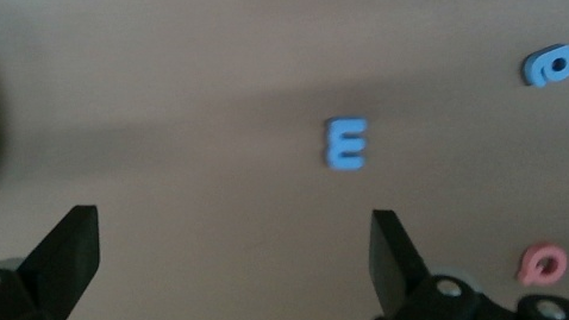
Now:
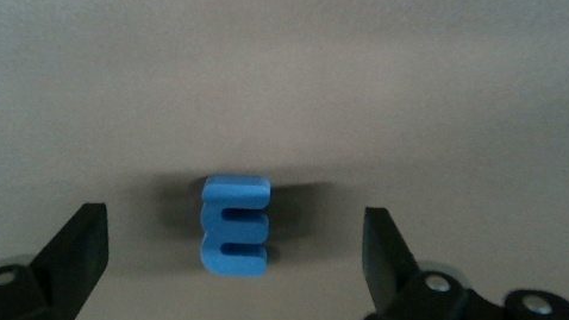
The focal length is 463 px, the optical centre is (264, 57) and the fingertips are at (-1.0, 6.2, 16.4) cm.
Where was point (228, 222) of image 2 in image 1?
[343, 140]
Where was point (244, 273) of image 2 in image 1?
[352, 166]
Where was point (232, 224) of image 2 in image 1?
[345, 141]
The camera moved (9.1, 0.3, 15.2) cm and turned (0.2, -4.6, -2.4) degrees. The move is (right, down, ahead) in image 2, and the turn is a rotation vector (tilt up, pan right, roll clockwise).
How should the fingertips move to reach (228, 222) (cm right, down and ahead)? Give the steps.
In image 1: (343, 140)
Lens distortion: small
Without the rotation = (343, 140) rotated by (-0.2, 4.6, 2.4) degrees = (378, 147)
Parallax in x = 378 − 228 = 150 px
Pixels from centre = 378 − 264 = 114 px
Depth = (focal length × move right − pixels from centre × move ahead) / parallax = (463 × 9.1 − 114 × 15.2) / 150 = (4213.3 − 1732.8) / 150 = 2480.5 / 150 = 16.5 cm
Right of the camera = (x − centre x) × depth / focal length = (228 − 264) × 16.5 / 463 = -1.3 cm
Down from the camera = (y − centre y) × depth / focal length = (222 − 57) × 16.5 / 463 = 5.9 cm
Offset = (right, down, depth) − fingertips = (-1.3, 5.9, 16.5) − (-1.0, 6.2, 16.4) = (-0.3, -0.3, 0.1) cm
Between the fingers? yes
